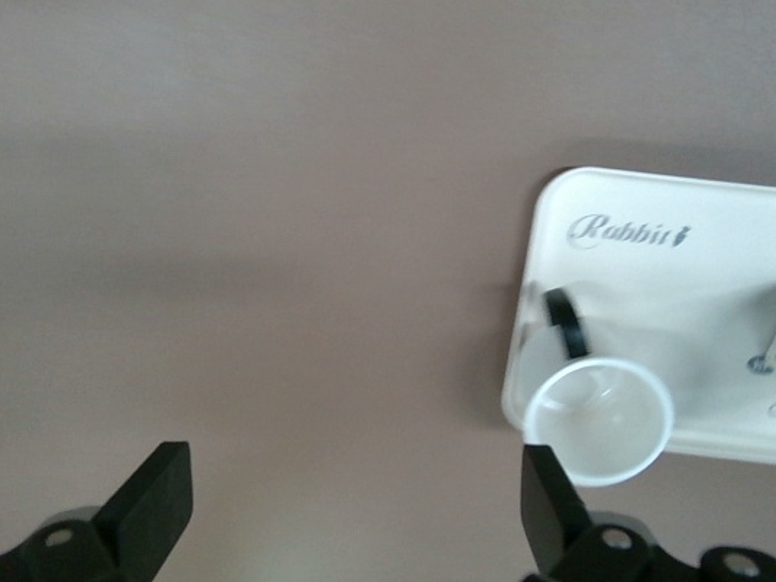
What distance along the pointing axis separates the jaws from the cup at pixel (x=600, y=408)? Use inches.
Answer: Close to 11.3 inches.
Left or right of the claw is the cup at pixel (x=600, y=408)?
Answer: Right, as far as I can tell.
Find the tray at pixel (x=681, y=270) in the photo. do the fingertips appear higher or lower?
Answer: The fingertips are lower in the photo.
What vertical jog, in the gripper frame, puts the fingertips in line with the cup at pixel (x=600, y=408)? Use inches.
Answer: For the arm to point straight at the cup at pixel (x=600, y=408), its up/down shift in the gripper's frame is 3.3 inches down.
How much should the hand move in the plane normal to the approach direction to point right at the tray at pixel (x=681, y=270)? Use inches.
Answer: It's 9.1 inches to the right and 1.3 inches up in the gripper's frame.
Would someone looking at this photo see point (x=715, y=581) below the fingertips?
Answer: Yes.
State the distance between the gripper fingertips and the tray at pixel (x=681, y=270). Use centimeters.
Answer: Roughly 35.2 centimeters.
